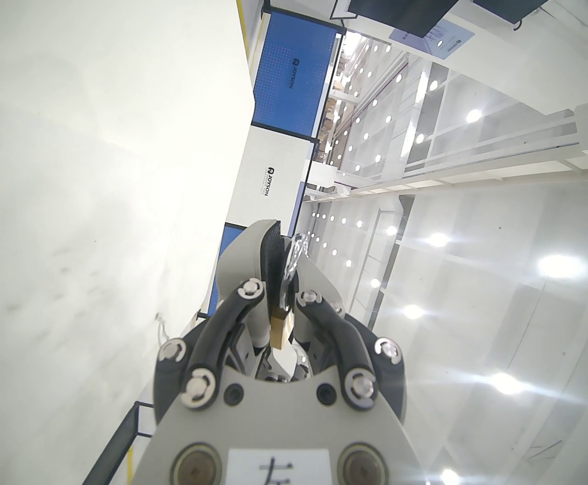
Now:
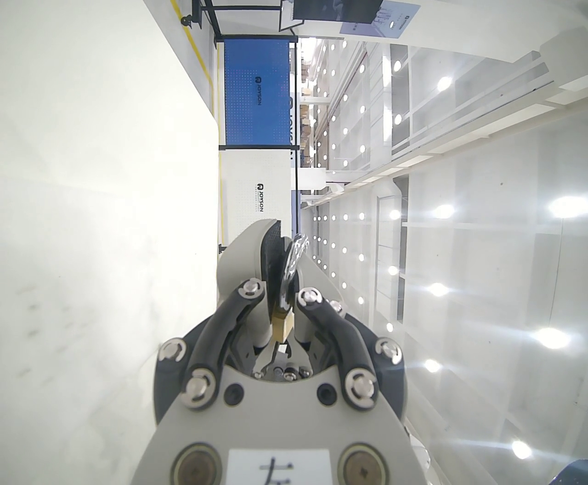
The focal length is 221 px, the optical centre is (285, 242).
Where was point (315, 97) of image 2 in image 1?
[345, 93]
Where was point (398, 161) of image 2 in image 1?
[409, 180]
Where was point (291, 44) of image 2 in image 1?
[338, 35]
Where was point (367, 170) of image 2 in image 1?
[377, 181]
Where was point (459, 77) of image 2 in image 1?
[489, 113]
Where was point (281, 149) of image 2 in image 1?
[300, 139]
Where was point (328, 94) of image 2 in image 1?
[358, 94]
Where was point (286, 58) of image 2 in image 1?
[328, 47]
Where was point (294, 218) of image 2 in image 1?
[296, 211]
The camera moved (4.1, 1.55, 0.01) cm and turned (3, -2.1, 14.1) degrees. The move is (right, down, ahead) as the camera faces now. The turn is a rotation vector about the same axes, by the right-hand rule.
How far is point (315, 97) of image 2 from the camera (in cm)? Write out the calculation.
Match in image 1: (345, 93)
Lens distortion: small
Without the rotation = (345, 93) rotated by (-3, 2.1, -14.1) degrees = (316, 98)
Shift in x = 316 - 315 = 1 px, too small to triangulate
Estimated depth ≈ 888.8 cm
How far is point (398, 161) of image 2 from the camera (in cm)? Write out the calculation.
Match in image 1: (409, 180)
Lens distortion: small
Without the rotation = (409, 180) rotated by (-3, 2.1, -14.1) degrees = (400, 162)
Shift in x = 400 - 398 = 2 px, too small to triangulate
Estimated depth ≈ 690.2 cm
